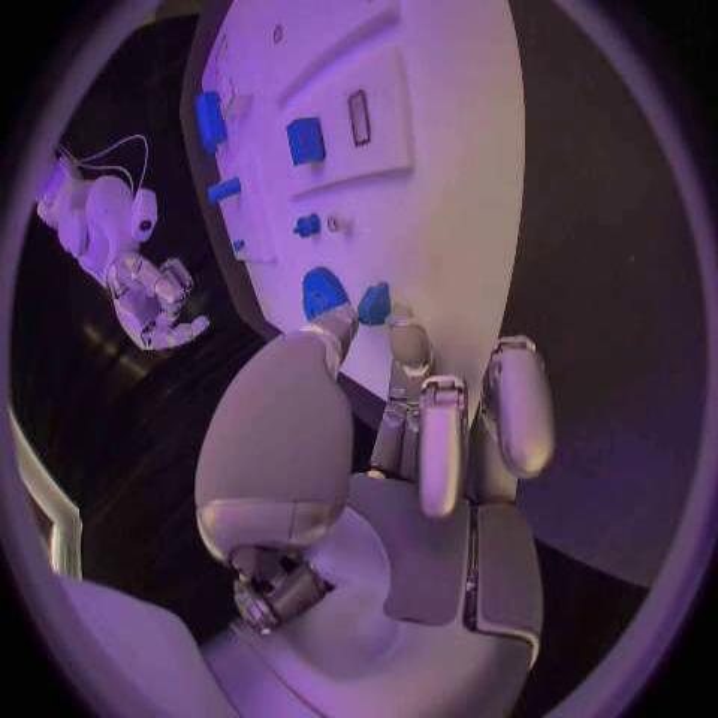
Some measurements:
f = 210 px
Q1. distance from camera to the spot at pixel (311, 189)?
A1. About 129 millimeters

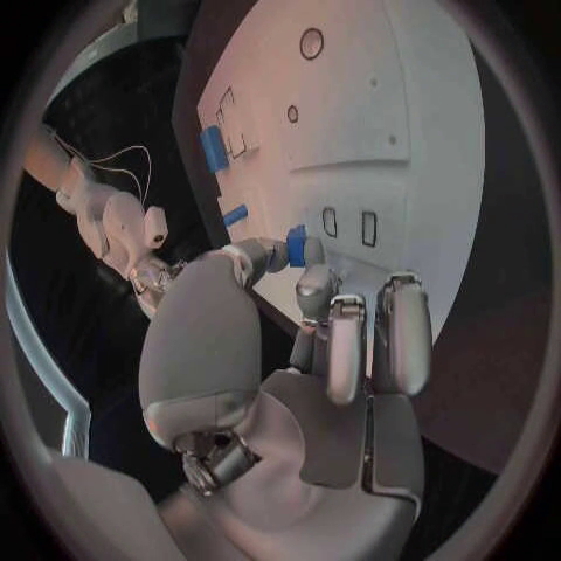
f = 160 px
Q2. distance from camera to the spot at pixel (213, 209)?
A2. About 408 millimeters

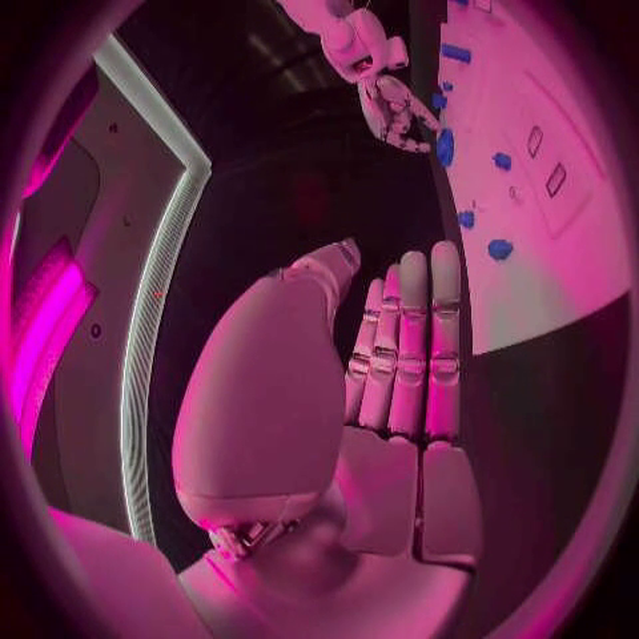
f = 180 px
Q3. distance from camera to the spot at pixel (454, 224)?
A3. About 296 millimeters

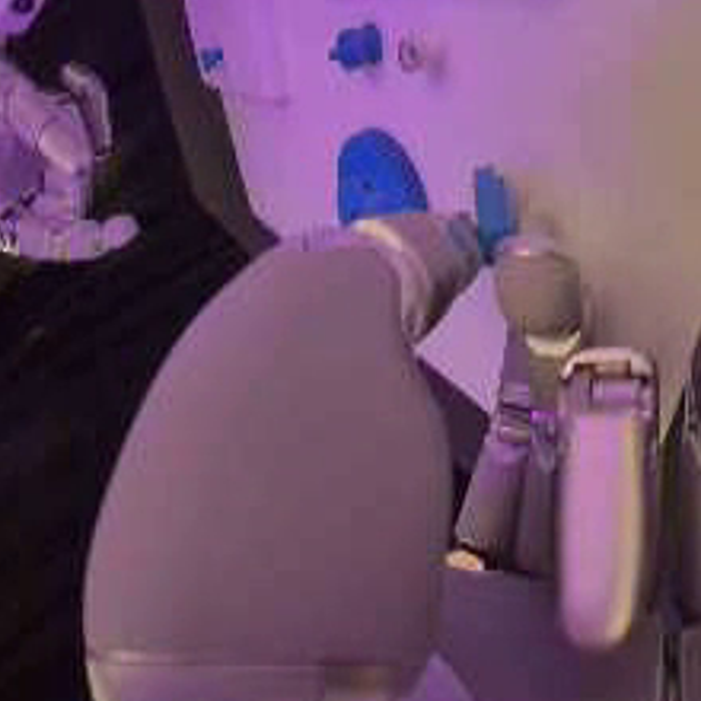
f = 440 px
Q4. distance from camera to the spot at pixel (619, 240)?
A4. About 110 millimeters

